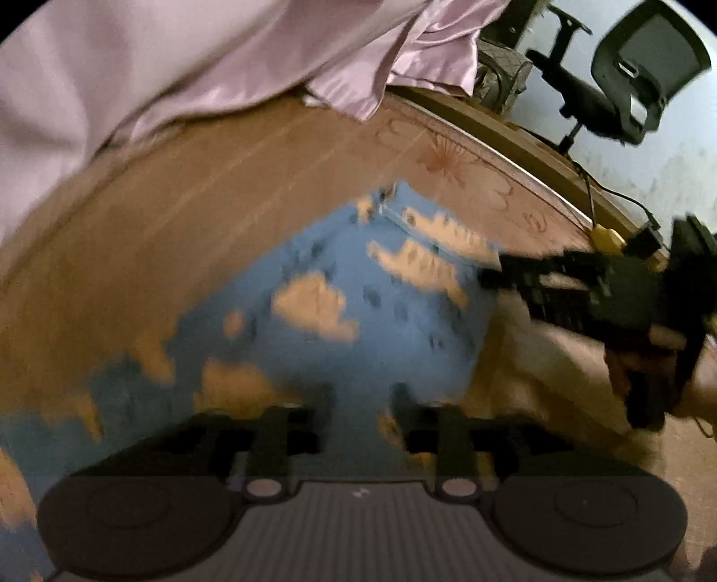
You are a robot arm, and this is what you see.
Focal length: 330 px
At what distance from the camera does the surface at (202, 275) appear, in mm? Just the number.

221

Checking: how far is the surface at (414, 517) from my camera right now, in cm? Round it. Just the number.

5

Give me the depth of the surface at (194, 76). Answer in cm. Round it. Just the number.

26

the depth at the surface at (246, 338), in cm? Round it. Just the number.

21

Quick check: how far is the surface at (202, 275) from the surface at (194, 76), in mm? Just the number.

233

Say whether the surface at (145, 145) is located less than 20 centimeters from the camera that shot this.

no

